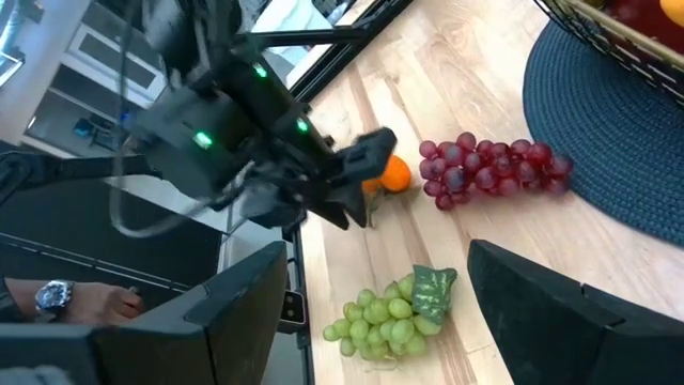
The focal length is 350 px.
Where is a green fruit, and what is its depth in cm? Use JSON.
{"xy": [429, 327], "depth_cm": 28.9}
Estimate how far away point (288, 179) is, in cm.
30.4
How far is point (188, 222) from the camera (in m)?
2.492
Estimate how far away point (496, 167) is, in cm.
29.6
